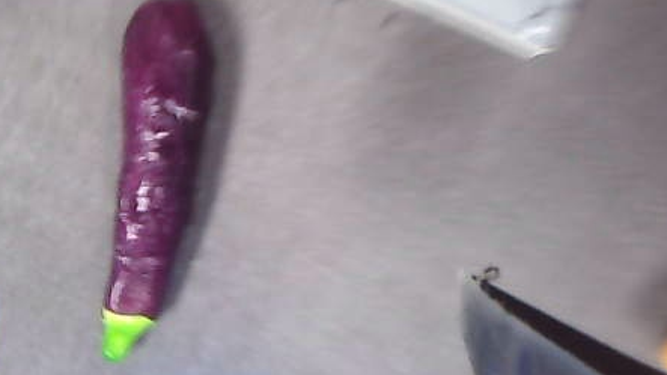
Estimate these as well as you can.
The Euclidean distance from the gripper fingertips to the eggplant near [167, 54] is 180 millimetres.
